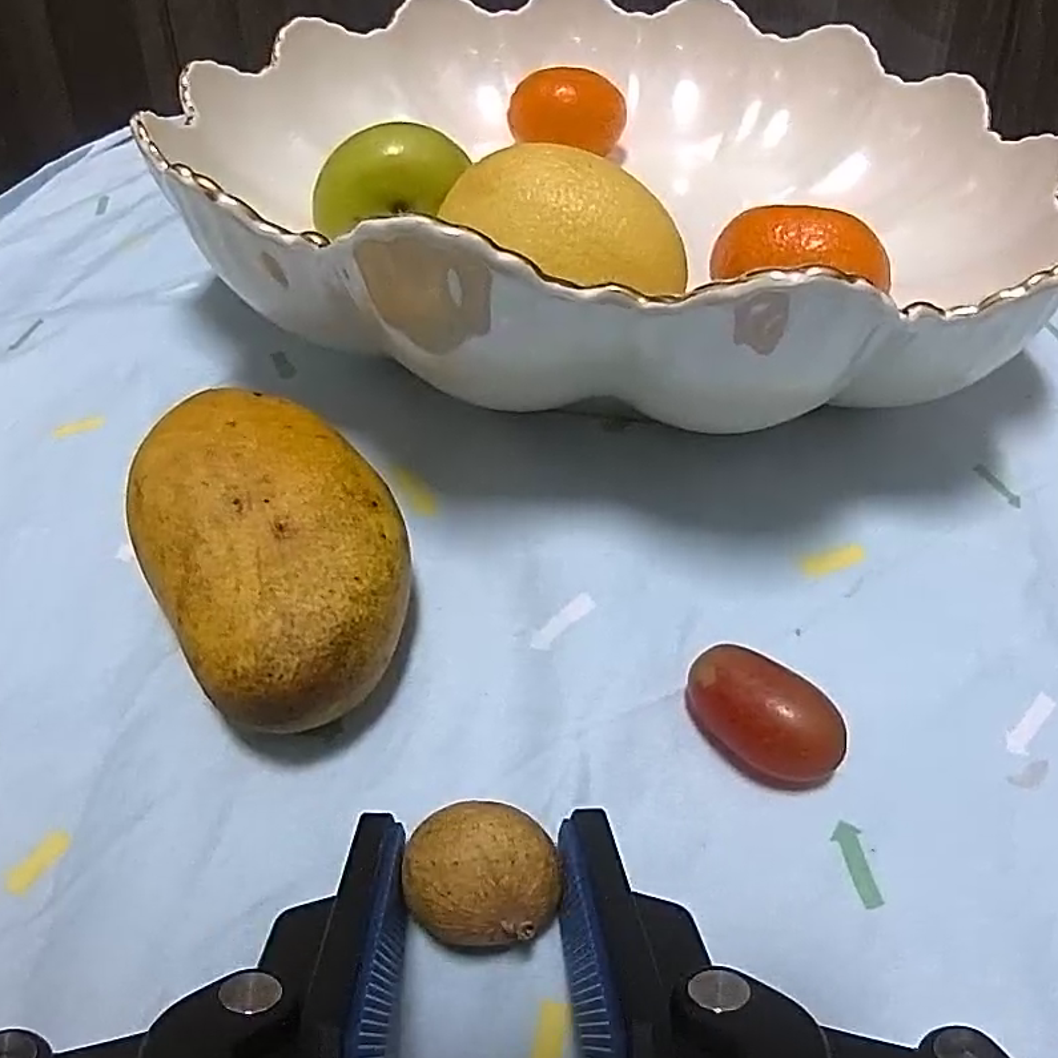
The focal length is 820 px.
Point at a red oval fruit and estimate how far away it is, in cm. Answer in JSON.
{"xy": [768, 711], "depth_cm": 12.8}
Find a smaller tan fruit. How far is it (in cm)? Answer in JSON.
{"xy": [482, 884], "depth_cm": 10.8}
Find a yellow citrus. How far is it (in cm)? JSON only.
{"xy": [568, 218], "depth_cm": 15.9}
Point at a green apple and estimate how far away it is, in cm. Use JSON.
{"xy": [382, 172], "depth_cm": 19.2}
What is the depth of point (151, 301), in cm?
23.6
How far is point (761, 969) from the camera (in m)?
0.112
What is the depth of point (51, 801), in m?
0.133
